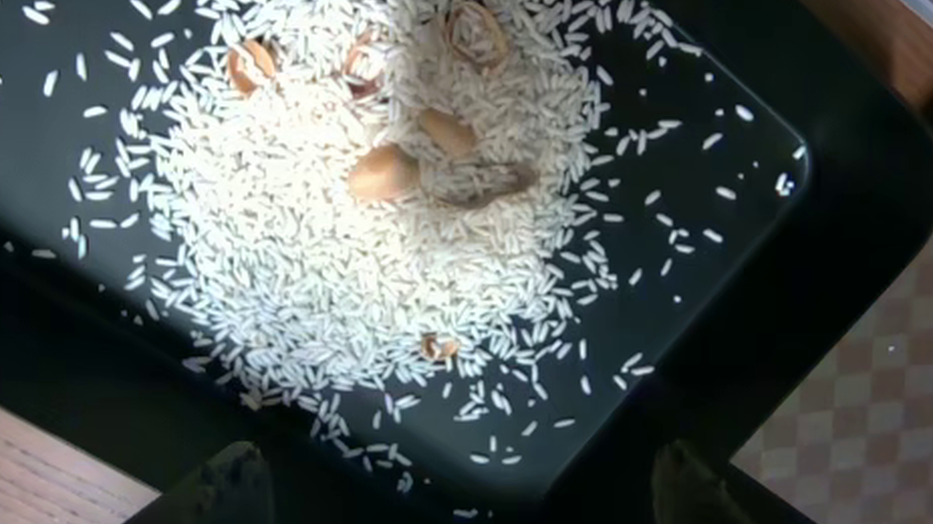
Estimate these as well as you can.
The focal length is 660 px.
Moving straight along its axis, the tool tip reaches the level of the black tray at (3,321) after 73 mm.
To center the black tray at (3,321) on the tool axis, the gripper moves 119 mm to the left and 21 mm down.
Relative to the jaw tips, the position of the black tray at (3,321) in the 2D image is higher.
